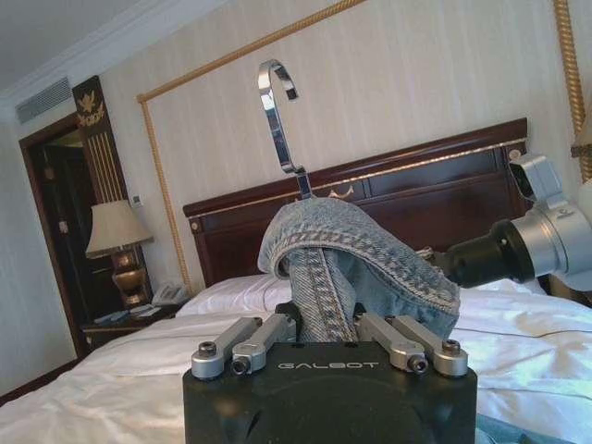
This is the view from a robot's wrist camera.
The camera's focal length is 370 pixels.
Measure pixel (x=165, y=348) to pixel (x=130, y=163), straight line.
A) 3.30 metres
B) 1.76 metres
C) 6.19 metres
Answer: B) 1.76 metres
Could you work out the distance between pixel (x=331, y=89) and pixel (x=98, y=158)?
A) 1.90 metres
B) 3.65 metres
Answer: A) 1.90 metres
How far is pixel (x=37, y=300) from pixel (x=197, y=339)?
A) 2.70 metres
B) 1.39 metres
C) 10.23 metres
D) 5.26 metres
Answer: A) 2.70 metres
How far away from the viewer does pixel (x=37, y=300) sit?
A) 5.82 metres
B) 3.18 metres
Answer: B) 3.18 metres
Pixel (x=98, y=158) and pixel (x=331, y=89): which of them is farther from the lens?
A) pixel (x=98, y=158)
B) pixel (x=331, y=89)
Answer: A) pixel (x=98, y=158)
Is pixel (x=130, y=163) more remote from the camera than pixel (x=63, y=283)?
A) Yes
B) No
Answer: B) No
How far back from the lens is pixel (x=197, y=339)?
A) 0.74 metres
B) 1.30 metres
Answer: B) 1.30 metres
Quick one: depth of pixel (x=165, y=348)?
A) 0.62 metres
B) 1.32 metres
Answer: B) 1.32 metres
